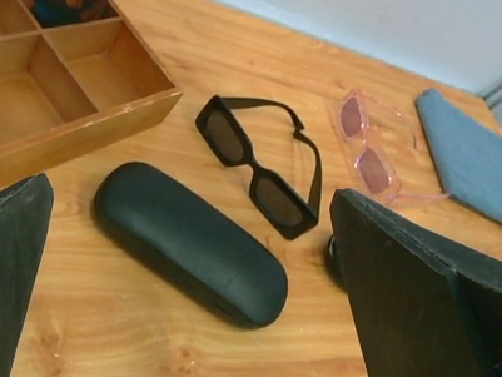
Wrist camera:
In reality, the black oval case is 0.062 m wide.
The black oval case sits 0.344 m from the camera.
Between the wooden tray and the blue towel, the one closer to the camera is the wooden tray.
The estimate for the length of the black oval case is 0.158 m.
